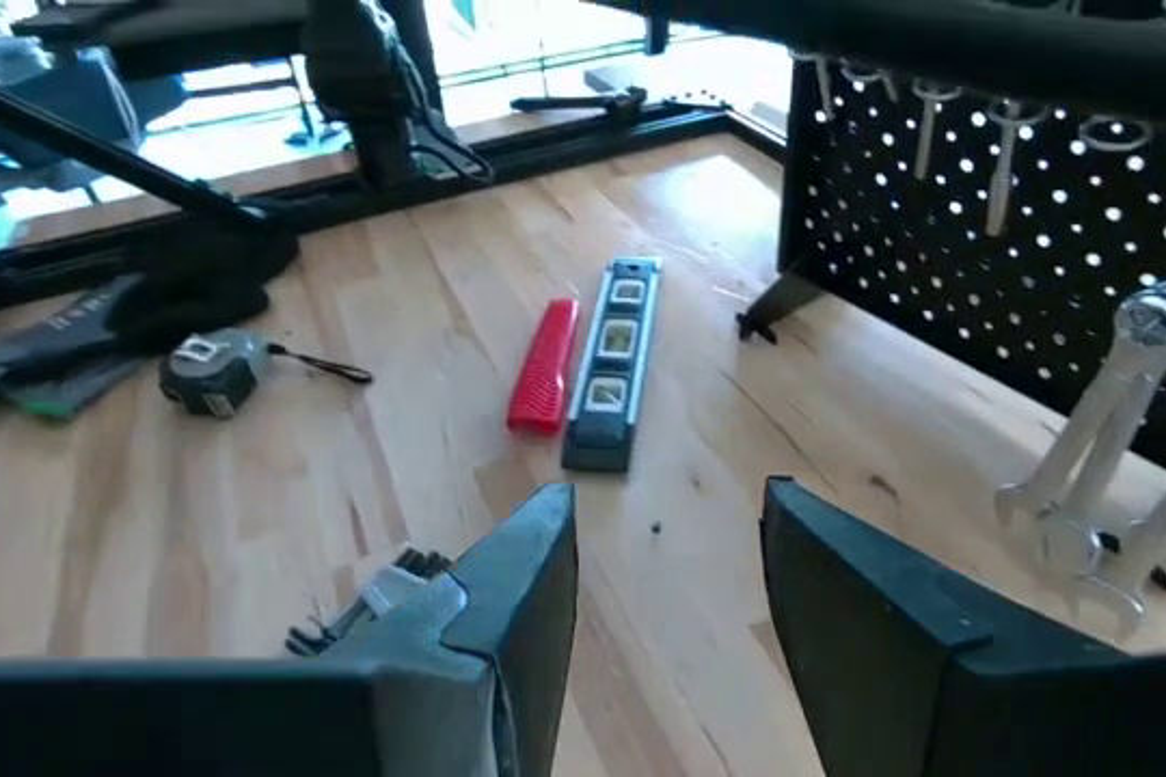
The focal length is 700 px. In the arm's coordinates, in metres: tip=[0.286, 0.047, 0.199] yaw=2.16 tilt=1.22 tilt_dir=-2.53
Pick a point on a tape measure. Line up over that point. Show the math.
Tape measure: pixel (208, 372)
Spot straight below the gripper: below the image
Error right in the image ≈ -0.283 m
Error up in the image ≈ 0.276 m
Image right, in the arm's axes = (cos(yaw), sin(yaw)) = (cos(2.16), sin(2.16)) = (-0.556, 0.831)
Image up, in the arm's axes = (-sin(yaw), cos(yaw)) = (-0.831, -0.556)
Move = error right × image right + error up × image up = -0.283 × (-0.556, 0.831) + 0.276 × (-0.831, -0.556) = (-0.072, -0.389) m
Target = tip + move = (0.286, 0.047) + (-0.072, -0.389) = (0.214, -0.342) m
Distance to move = √((-0.072)² + (-0.389)²) = 0.396 m
Lined up before the move (within 0.02 m)? 0.396 ≥ 0.02, so no
